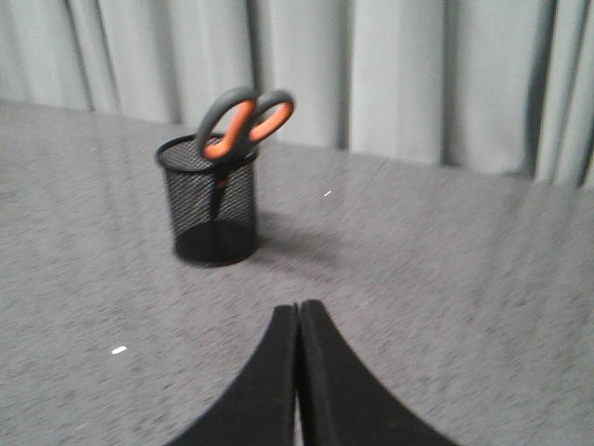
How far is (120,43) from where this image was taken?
73.9 cm

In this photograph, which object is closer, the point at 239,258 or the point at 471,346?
the point at 471,346

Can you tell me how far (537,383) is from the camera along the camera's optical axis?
11.59 inches

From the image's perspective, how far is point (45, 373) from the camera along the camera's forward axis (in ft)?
1.000

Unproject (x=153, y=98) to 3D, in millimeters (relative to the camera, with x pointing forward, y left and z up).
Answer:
(765, 246, 191)

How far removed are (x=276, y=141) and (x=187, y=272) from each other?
336 millimetres

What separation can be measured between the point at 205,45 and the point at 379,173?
31.7 centimetres

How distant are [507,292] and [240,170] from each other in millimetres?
241

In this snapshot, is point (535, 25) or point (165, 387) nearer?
point (165, 387)

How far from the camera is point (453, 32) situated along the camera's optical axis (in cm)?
55.6

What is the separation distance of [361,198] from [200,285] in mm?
224

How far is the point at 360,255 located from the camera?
0.423 meters

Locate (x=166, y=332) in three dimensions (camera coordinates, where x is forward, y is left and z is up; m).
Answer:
(0.338, 0.099, -0.088)

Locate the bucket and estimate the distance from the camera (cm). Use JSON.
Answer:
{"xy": [215, 214], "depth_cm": 38.7}

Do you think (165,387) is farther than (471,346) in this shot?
No

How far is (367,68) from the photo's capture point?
1.939ft

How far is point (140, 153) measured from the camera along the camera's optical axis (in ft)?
2.138

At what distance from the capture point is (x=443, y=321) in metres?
0.345

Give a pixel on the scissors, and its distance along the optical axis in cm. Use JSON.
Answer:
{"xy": [243, 122], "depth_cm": 33.1}
